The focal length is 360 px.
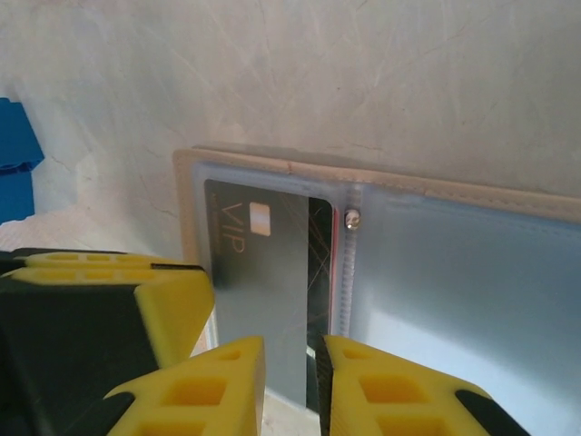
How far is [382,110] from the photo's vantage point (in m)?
0.10

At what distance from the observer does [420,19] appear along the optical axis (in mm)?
86

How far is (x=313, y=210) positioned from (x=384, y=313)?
0.04 metres

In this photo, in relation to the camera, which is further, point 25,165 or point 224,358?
point 25,165

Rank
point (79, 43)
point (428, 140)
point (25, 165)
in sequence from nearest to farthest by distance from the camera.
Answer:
point (428, 140) < point (79, 43) < point (25, 165)

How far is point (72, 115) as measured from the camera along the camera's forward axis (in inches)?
7.71

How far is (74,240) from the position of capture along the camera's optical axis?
0.795 ft

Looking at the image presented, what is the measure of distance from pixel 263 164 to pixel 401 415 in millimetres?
91

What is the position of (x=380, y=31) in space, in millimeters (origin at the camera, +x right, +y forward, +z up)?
(25, 92, 49)

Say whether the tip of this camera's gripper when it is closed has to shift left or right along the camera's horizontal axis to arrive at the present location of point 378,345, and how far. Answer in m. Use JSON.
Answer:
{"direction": "right", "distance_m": 0.029}

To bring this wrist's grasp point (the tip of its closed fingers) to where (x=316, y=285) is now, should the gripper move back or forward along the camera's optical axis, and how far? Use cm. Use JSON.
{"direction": "forward", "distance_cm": 2.6}

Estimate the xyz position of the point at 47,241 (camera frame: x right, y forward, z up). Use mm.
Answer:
(-184, 272, -17)

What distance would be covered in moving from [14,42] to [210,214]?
181mm

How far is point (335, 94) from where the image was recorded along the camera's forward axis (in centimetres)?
10.4

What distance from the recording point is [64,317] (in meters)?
0.10

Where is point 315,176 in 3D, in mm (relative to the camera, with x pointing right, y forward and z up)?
(10, 116, 14)

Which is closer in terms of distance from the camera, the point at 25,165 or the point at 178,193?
the point at 178,193

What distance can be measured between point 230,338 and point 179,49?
11.9cm

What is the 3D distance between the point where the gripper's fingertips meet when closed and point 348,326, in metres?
0.03

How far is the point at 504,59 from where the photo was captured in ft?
0.26

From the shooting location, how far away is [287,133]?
0.386ft

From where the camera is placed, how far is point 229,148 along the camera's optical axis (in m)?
0.14

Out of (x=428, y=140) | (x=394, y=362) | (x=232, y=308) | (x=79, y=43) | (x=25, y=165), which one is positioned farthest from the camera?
(x=25, y=165)

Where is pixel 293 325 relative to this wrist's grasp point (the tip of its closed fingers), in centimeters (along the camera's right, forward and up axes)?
(0.1, 3.7, -0.4)

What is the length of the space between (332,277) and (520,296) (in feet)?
0.17
